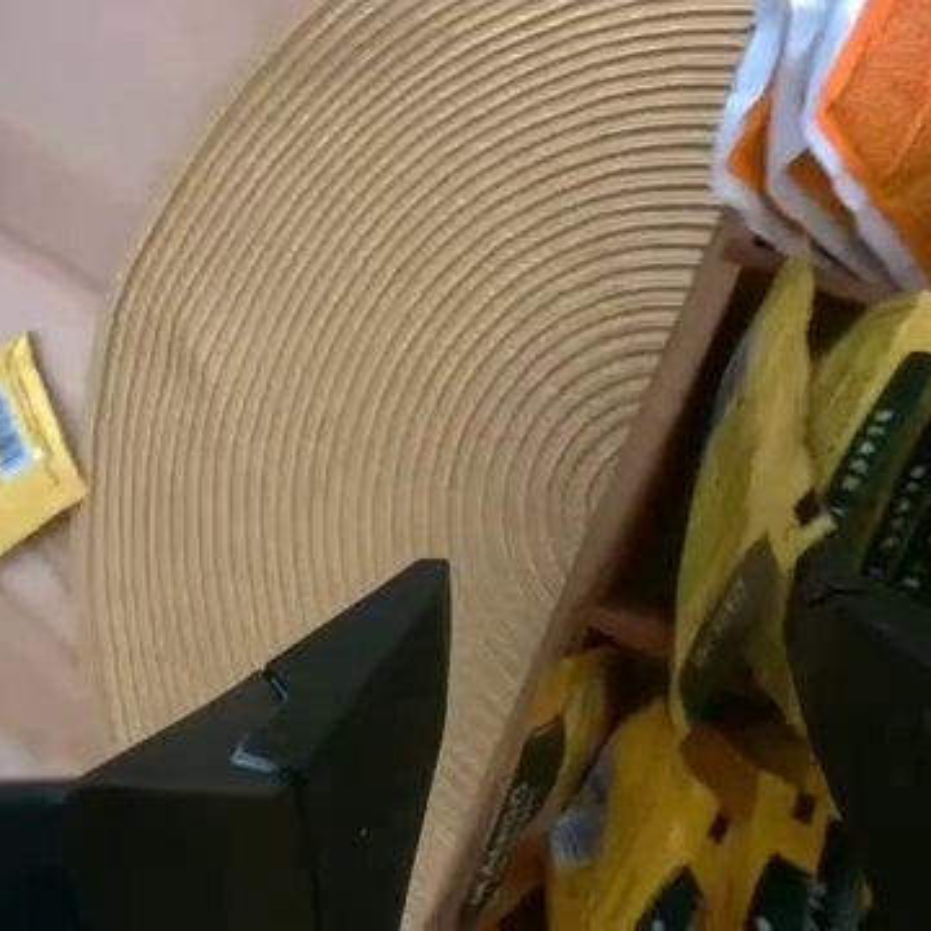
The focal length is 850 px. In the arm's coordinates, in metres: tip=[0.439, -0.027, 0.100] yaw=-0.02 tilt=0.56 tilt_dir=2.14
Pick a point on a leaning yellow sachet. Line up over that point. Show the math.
Leaning yellow sachet: pixel (740, 528)
Spot straight below the gripper: (683, 589)
Offset right in the image ≈ 0.011 m
Offset up in the image ≈ 0.010 m
Image right, in the arm's axes = (cos(yaw), sin(yaw)) = (cos(-0.02), sin(-0.02)) = (1.000, -0.020)
Image up, in the arm's axes = (-sin(yaw), cos(yaw)) = (0.020, 1.000)
Move = offset right * image right + offset up * image up = 0.011 * (1.000, -0.020) + 0.010 * (0.020, 1.000) = (0.011, 0.010) m
New position = tip + move = (0.439, -0.027) + (0.011, 0.010) = (0.450, -0.017) m
Length of the move = sqrt(0.011^2 + 0.010^2) = 0.015 m
Lined up to begin with (within 0.02 m)? 0.015 < 0.02, so yes
